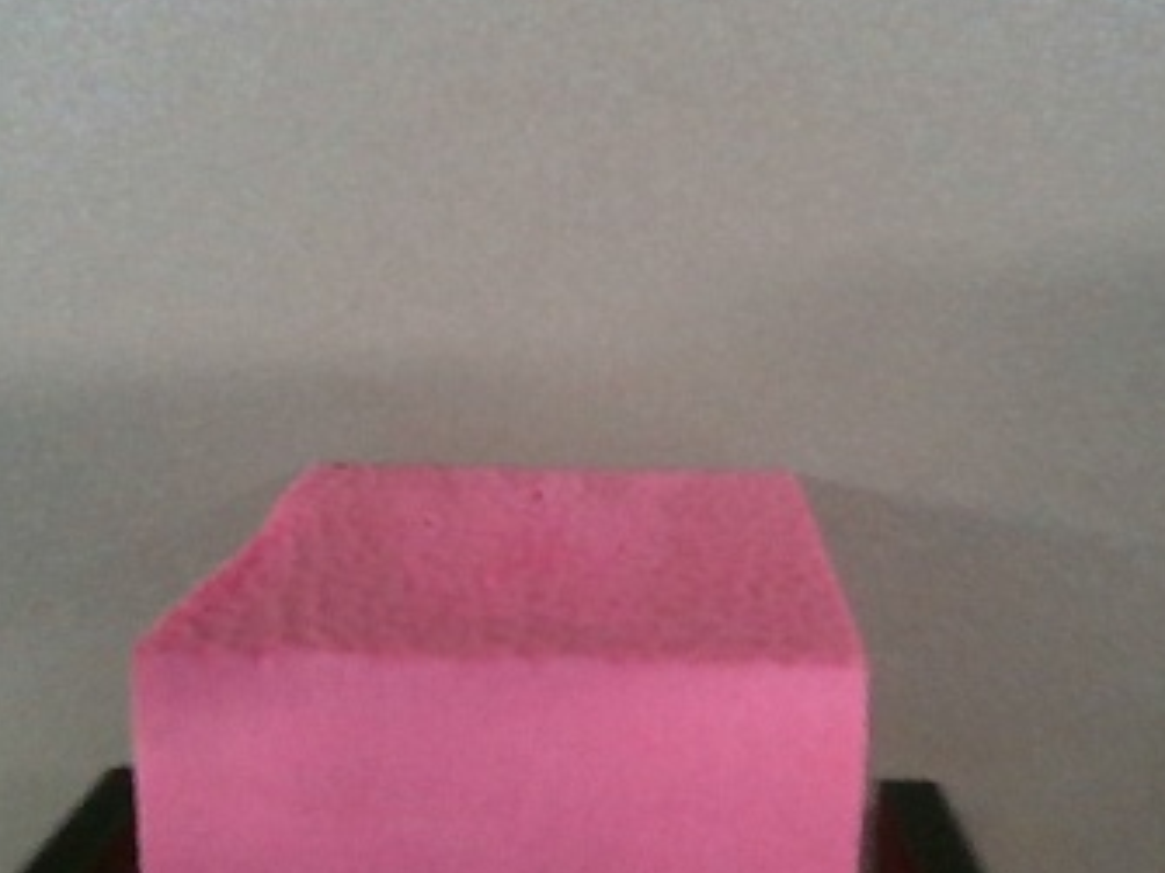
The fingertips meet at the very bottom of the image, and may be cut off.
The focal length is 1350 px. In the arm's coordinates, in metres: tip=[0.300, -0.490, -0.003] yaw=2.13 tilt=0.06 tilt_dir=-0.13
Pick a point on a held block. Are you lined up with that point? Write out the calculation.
Held block: pixel (495, 794)
Going straight down, the gripper lands at: (524, 861)
Offset right in the image ≈ 0.003 m
Offset up in the image ≈ 0.033 m
Image right, in the arm's axes = (cos(yaw), sin(yaw)) = (cos(2.13), sin(2.13)) = (-0.531, 0.848)
Image up, in the arm's axes = (-sin(yaw), cos(yaw)) = (-0.848, -0.531)
Move = offset right * image right + offset up * image up = 0.003 * (-0.531, 0.848) + 0.033 * (-0.848, -0.531) = (-0.030, -0.015) m
New position = tip + move = (0.300, -0.490) + (-0.030, -0.015) = (0.270, -0.505) m
Distance to move = sqrt((-0.030)^2 + (-0.015)^2) = 0.034 m
Lined up (within 0.02 m)? 0.034 >= 0.02, so no
